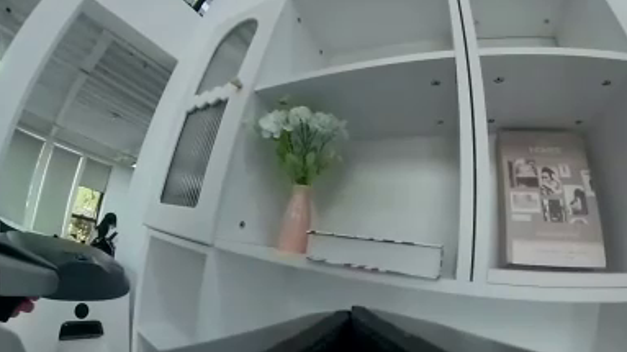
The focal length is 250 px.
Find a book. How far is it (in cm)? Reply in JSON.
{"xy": [377, 252], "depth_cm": 27.5}
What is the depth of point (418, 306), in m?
0.46
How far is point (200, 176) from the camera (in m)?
0.45
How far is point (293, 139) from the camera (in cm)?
44.8
